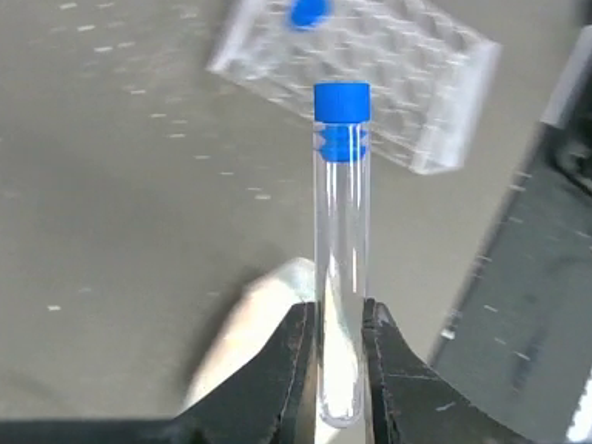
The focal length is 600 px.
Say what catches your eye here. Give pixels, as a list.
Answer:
- clear blue-capped tube [341,225]
- clear tube rack [375,63]

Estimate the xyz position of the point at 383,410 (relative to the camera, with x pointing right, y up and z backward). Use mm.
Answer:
(12, -27, -84)

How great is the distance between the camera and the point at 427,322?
34.7cm

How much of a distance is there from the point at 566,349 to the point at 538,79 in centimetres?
17.5

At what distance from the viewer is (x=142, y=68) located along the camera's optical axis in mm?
297

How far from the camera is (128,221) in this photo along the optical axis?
0.292 meters

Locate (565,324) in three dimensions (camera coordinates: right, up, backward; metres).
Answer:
(0.174, -0.066, -0.376)

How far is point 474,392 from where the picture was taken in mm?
353

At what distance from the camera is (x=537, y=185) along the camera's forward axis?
375 millimetres

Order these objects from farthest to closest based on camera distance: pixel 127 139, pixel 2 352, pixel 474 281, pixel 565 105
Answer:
pixel 565 105
pixel 474 281
pixel 127 139
pixel 2 352

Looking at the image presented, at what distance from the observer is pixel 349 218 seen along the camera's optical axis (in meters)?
0.135

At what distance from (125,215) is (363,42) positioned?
0.523 feet

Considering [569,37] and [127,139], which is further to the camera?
[569,37]

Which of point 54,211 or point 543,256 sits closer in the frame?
point 54,211

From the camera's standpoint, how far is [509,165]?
370 millimetres

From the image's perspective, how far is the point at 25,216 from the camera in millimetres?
277

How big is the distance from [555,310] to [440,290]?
0.087m

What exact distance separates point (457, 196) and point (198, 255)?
15.8 centimetres
